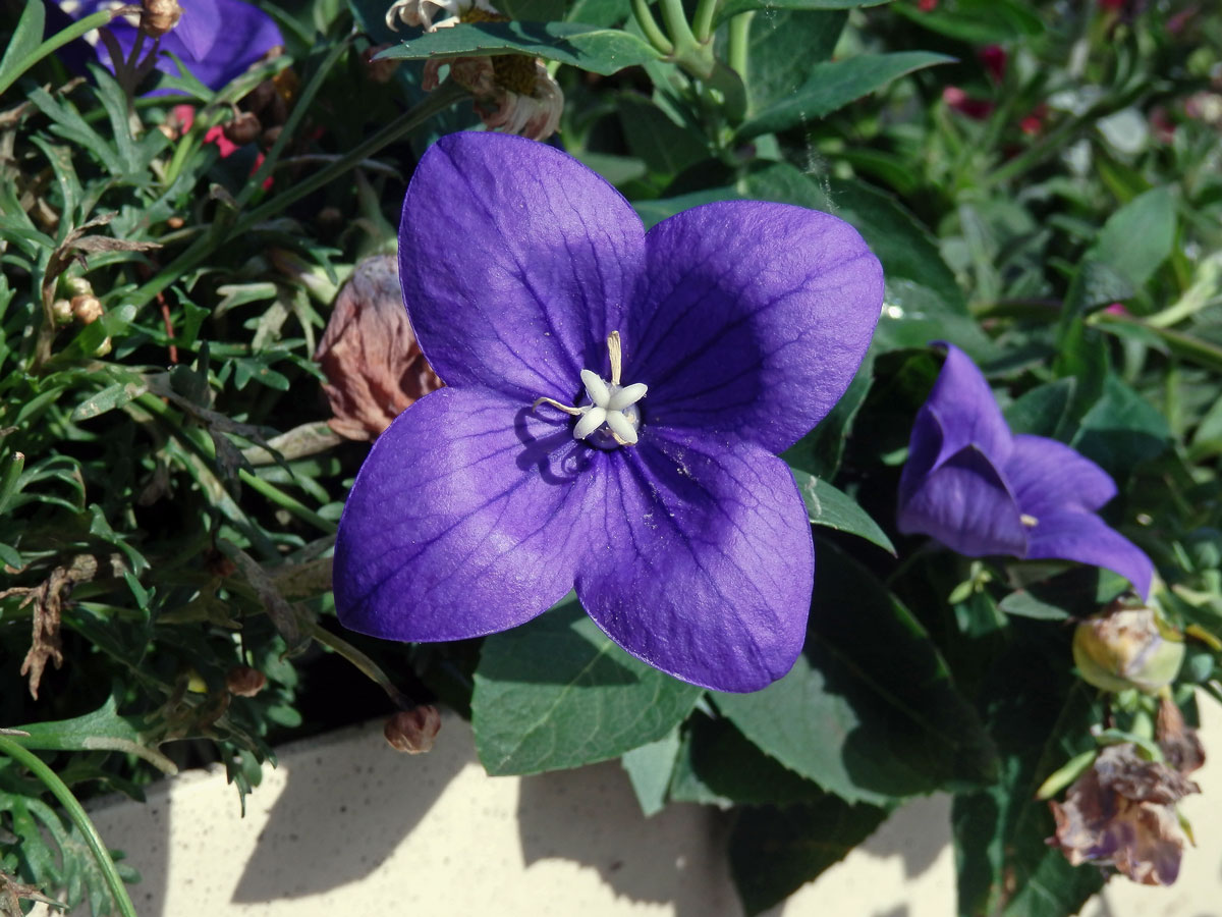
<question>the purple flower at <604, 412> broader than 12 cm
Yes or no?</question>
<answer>no</answer>
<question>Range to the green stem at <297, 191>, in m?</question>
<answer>0.225 m</answer>
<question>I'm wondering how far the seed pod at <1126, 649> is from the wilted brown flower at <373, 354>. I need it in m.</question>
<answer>0.119 m</answer>
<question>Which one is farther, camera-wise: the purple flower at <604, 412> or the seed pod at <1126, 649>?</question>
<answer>the seed pod</answer>
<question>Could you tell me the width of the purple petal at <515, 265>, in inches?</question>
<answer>1.1 in</answer>
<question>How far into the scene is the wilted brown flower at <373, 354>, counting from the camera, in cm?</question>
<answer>22.4 cm</answer>
